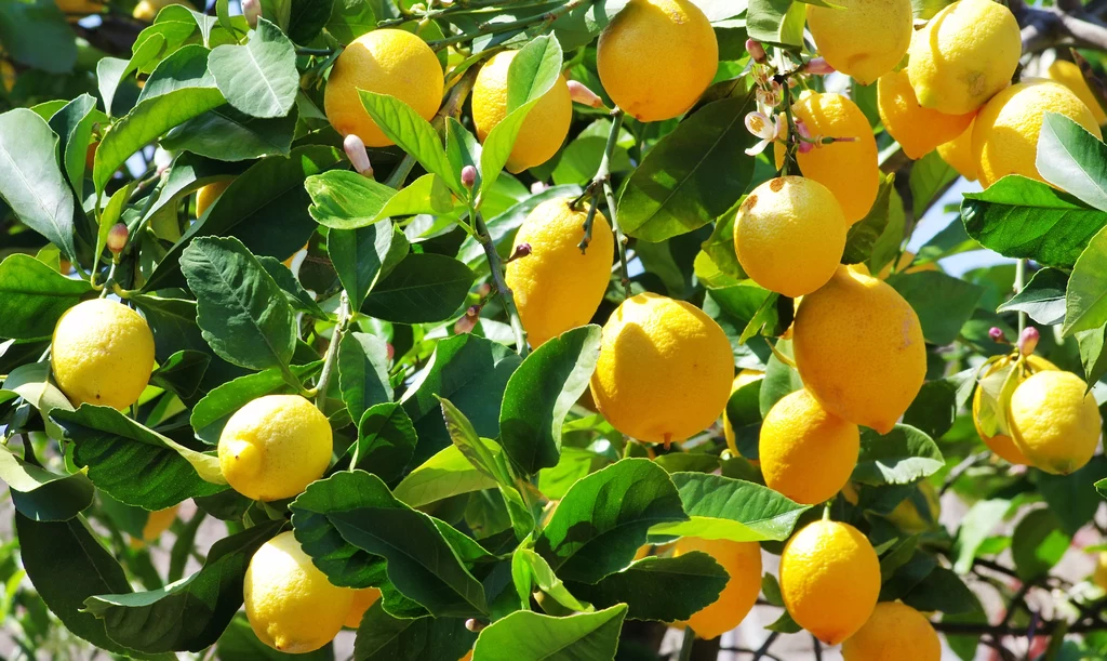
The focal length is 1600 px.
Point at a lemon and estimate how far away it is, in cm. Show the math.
Location: (859, 348)
Edge pixels: (835, 274), (890, 428)
Span in pixels = sqrt((890 - 835)^2 + (428 - 274)^2) = 164 px
True span ≈ 8.7 cm
Distance = focal length * true span / span in pixels = 1600 * 8.7 / 164 = 84.9 cm
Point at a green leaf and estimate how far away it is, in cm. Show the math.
Location: (186, 600)
Edge pixels: (116, 640), (283, 523)
Span in pixels = sqrt((283 - 116)^2 + (640 - 523)^2) = 204 px
True span ≈ 9.9 cm
Distance = focal length * true span / span in pixels = 1600 * 9.9 / 204 = 77.6 cm
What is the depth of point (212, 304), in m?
0.79
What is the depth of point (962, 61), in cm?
86.1
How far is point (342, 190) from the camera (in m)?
0.78
